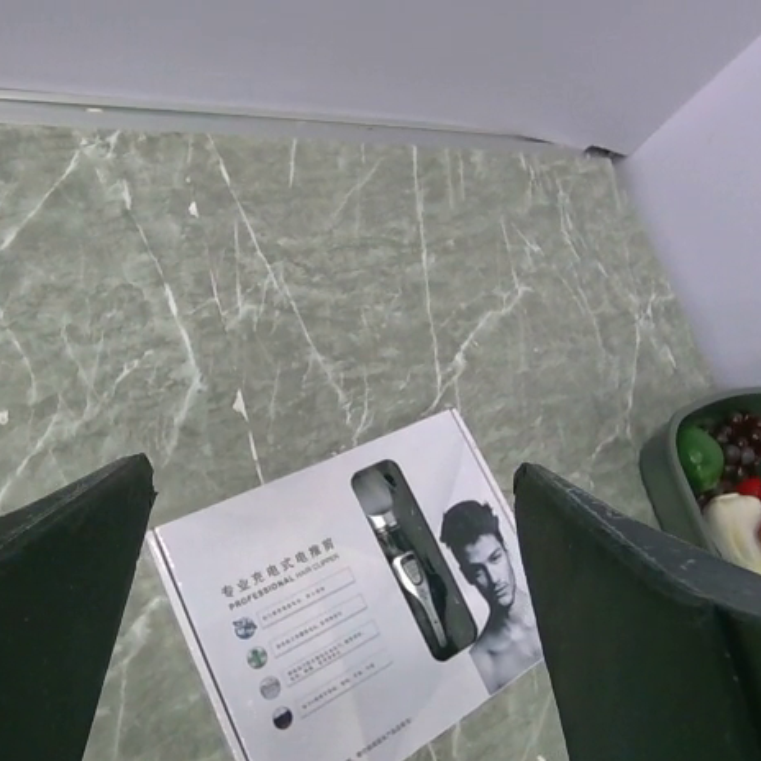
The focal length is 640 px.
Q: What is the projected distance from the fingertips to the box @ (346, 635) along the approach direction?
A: approximately 7.3 cm
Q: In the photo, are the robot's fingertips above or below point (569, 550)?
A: above
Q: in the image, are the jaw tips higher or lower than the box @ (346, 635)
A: higher
